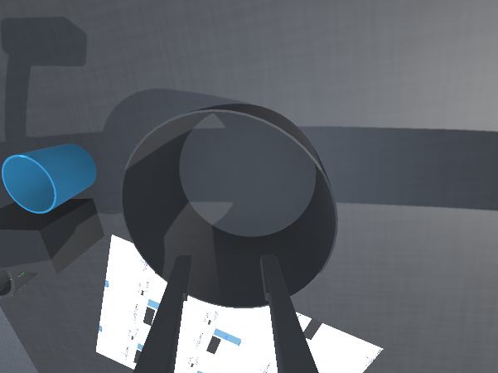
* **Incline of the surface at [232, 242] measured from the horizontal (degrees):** 84
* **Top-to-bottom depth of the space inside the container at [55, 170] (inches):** 1.9
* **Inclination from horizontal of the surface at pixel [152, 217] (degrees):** 88
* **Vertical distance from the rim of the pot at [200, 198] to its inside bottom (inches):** 3.0
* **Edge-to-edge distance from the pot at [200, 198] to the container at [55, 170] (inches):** 3.2
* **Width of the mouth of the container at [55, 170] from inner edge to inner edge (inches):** 1.9
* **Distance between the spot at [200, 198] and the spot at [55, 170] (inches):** 4.7
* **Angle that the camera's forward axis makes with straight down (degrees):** 24
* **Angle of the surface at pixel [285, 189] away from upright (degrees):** 90
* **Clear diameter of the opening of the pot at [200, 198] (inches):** 4.9
